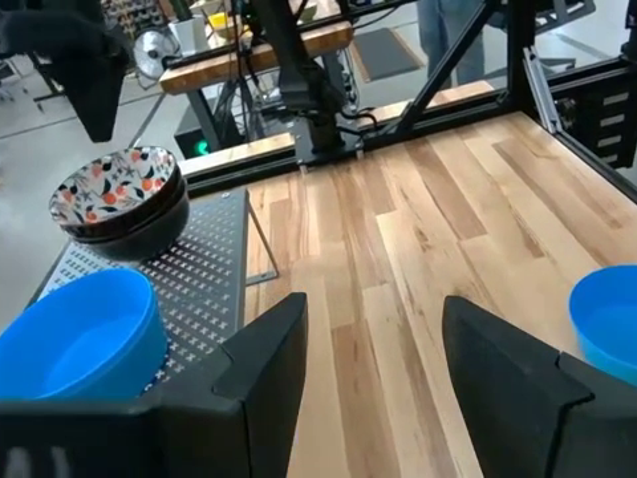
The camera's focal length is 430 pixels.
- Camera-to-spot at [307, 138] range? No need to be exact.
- 0.9 metres.
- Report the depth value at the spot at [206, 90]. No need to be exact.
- 2.2 metres.
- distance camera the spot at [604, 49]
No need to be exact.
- 2.8 metres.
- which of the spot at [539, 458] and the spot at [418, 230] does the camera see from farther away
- The spot at [418, 230].
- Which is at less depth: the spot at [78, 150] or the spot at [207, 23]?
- The spot at [207, 23].
